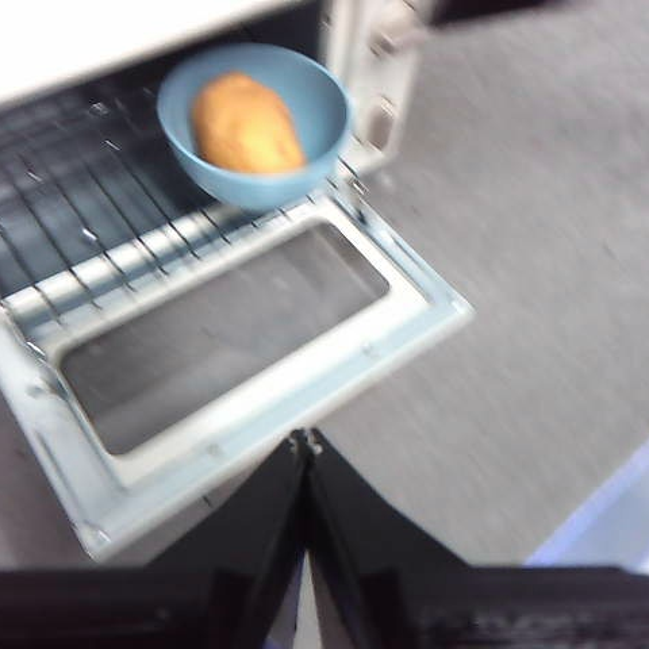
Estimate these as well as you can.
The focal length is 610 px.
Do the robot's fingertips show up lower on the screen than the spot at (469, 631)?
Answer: Nope.
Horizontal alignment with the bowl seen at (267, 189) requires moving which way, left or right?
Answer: Left.
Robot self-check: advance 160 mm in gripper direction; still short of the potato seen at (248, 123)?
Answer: Yep.
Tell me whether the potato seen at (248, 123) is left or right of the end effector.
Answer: Left.
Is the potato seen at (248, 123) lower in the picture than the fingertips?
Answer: Nope.
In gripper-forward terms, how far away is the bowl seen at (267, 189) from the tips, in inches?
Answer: Approximately 11.2 in.
